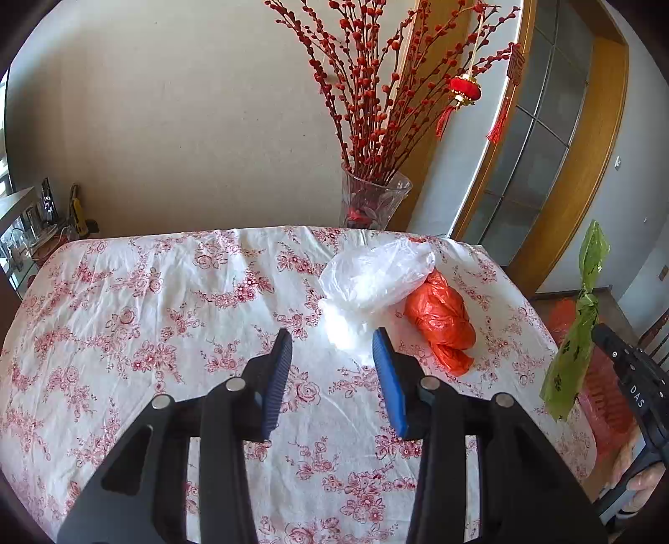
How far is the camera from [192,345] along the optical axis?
17.8 cm

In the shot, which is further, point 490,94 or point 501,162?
point 501,162

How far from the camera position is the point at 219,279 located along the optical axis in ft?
0.75

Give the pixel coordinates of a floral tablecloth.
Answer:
[126, 318]

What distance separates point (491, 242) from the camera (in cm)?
139.7

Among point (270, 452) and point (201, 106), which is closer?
point (270, 452)

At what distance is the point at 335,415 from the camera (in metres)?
0.16

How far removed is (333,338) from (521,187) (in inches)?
60.24

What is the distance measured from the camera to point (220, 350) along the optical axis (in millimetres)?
182

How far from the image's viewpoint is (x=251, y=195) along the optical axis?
2.281 feet

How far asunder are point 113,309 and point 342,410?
0.728 feet

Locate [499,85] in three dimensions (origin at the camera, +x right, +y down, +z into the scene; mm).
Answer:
(521, -584, 505)

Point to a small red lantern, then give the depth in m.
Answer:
[464, 90], 0.160 m

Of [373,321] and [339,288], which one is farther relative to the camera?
[339,288]

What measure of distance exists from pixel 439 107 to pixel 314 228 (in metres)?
0.57

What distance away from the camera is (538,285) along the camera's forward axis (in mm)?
1298

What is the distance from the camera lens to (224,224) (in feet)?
2.43

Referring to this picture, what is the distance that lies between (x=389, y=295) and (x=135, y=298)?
0.770ft

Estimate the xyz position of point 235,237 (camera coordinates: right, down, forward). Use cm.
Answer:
(-10.4, -3.9, 26.1)
